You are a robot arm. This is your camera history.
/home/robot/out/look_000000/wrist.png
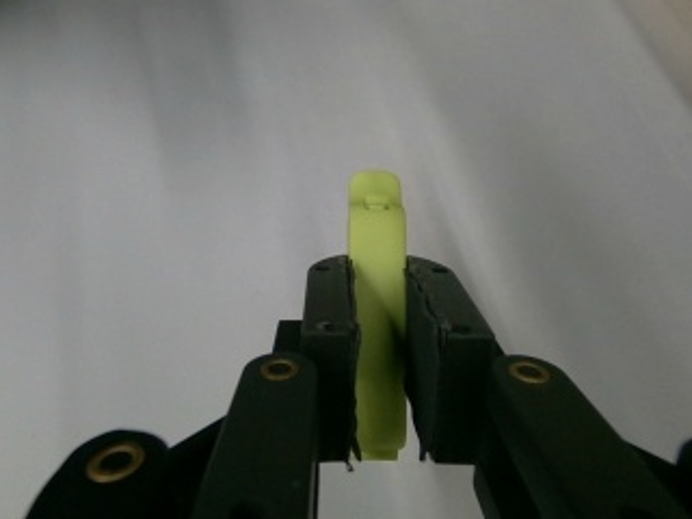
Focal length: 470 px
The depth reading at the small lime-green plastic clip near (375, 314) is 9.3 centimetres.
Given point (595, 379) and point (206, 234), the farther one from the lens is point (206, 234).
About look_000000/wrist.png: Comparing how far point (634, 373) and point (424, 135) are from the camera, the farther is point (424, 135).
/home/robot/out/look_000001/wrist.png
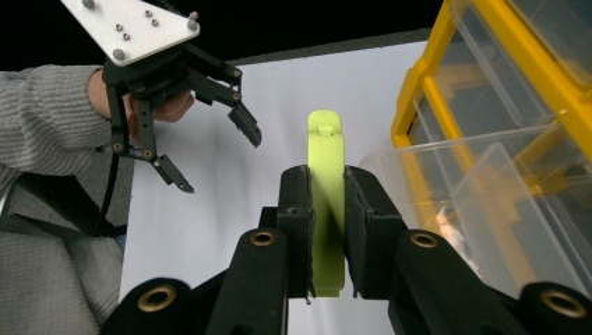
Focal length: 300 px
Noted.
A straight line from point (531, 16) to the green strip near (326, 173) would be 17.3 centimetres long.
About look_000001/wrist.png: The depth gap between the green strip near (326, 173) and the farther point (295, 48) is 121.1 centimetres.
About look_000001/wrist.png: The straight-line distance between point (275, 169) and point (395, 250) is 31.9 centimetres.
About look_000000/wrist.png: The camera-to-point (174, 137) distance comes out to 19.6 centimetres.
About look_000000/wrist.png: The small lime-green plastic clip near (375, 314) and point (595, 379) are 9.3 centimetres apart.
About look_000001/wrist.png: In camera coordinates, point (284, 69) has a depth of 46.9 centimetres.
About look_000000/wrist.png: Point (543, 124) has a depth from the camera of 18.2 centimetres.
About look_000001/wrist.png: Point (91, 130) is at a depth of 32.5 centimetres.
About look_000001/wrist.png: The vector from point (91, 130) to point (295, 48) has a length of 111.8 centimetres.
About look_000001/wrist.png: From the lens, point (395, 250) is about 7.0 centimetres away.
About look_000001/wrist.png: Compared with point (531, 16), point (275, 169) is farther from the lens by 20.9 centimetres.
